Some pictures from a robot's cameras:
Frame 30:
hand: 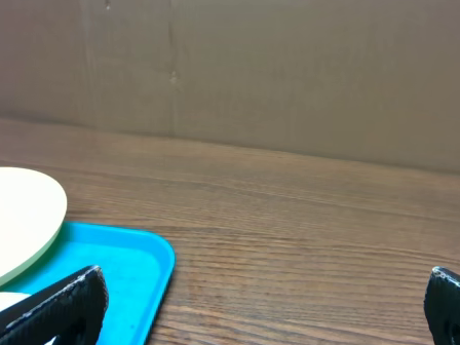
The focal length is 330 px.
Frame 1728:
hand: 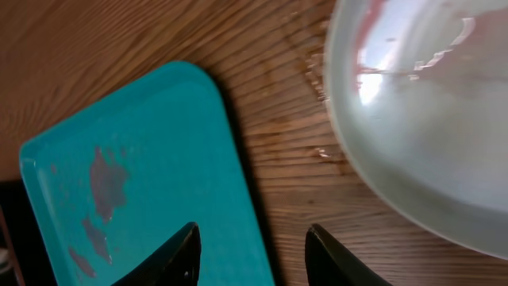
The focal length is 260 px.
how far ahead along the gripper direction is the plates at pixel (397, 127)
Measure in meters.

0.070

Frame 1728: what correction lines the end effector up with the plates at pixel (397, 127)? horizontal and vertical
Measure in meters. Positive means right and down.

(0.086, -0.016)

